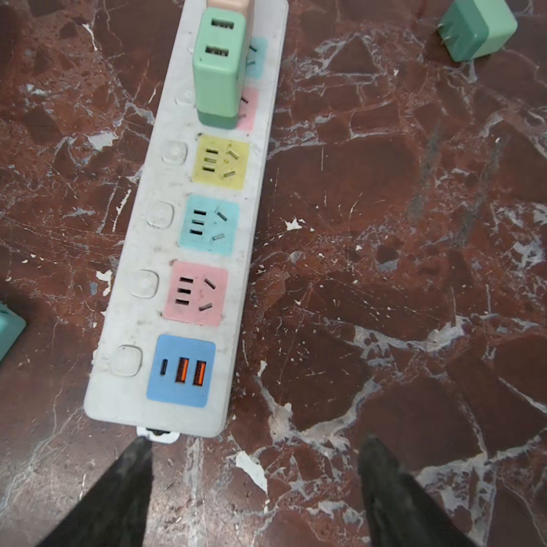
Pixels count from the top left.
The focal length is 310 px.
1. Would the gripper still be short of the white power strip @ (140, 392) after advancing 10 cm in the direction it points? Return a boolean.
false
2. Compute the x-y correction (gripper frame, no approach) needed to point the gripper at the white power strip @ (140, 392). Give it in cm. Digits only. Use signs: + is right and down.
[-6.0, 4.4]
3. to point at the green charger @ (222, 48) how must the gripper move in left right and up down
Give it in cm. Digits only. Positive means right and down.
[-1.3, -11.5]
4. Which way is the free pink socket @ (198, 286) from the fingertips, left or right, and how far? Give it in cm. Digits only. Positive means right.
-3.0
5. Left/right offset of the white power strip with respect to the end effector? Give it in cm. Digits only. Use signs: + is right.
-6.0
